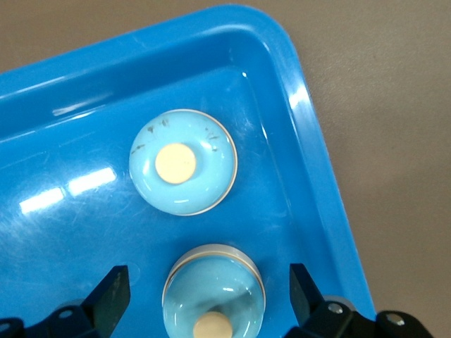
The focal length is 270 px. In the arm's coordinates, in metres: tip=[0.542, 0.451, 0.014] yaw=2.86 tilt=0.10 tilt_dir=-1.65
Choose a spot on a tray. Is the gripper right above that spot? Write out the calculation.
Tray: pixel (75, 107)
Going straight down, the gripper lands at: (209, 269)
Offset right in the image: about -0.082 m
Offset up in the image: about 0.100 m
Image right, in the arm's axes = (cos(yaw), sin(yaw)) = (cos(2.86), sin(2.86)) = (-0.961, 0.278)
Image up, in the arm's axes = (-sin(yaw), cos(yaw)) = (-0.278, -0.961)
Move = offset right * image right + offset up * image up = -0.082 * (-0.961, 0.278) + 0.100 * (-0.278, -0.961) = (0.051, -0.119) m
Target = tip + move = (0.542, 0.451) + (0.051, -0.119) = (0.593, 0.332) m
Length of the move = sqrt(0.051^2 + (-0.119)^2) = 0.129 m
Lined up (within 0.02 m)? 0.129 >= 0.02, so no
